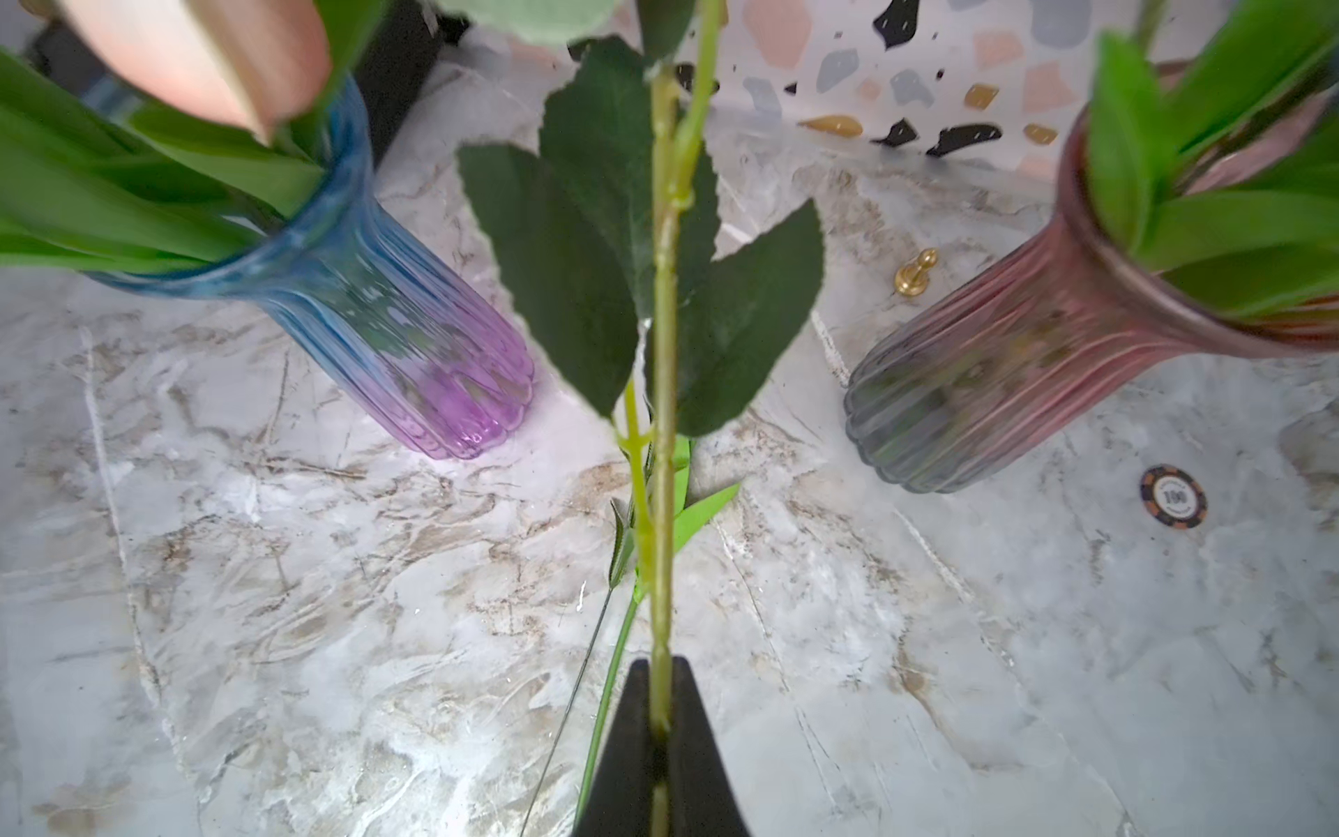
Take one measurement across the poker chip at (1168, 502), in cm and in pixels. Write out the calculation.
Physical size ~ 3.9 cm
Edge pixels: (1157, 519), (1189, 475)
Size in pixels = sqrt((1189 - 1157)**2 + (519 - 475)**2) = 54 px
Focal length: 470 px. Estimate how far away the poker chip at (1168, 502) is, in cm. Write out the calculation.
Distance = focal length * physical size / size in pixels = 470 * 3.9 / 54 = 33.9 cm
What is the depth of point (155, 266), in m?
0.14
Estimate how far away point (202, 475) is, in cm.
34.6
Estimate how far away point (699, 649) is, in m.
0.30
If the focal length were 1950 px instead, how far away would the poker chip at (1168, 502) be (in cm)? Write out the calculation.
Distance = focal length * physical size / size in pixels = 1950 * 3.9 / 54 = 140.8 cm
